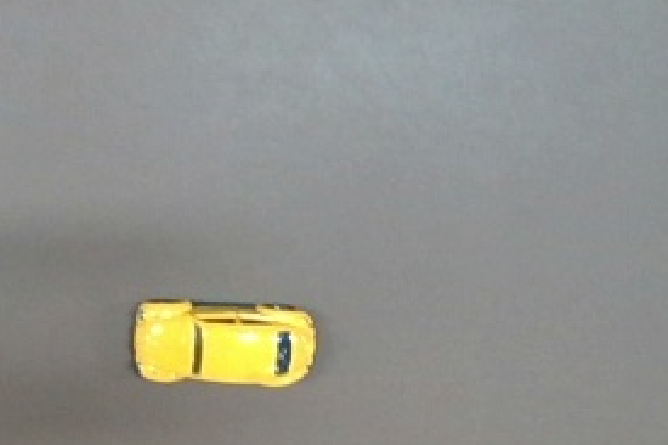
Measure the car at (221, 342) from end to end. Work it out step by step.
True span: about 10.9 cm
Edges: (131, 339), (316, 347)
Span in the image = sqrt((316 - 131)^2 + (347 - 339)^2) = 185 px
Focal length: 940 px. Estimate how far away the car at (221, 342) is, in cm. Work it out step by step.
Distance = focal length * true span / span in the image = 940 * 10.9 / 185 = 55.4 cm
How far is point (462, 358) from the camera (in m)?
0.58
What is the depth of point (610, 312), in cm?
57.2
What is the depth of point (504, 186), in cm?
56.0
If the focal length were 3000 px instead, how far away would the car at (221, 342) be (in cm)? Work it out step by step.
Distance = focal length * true span / span in the image = 3000 * 10.9 / 185 = 176.8 cm
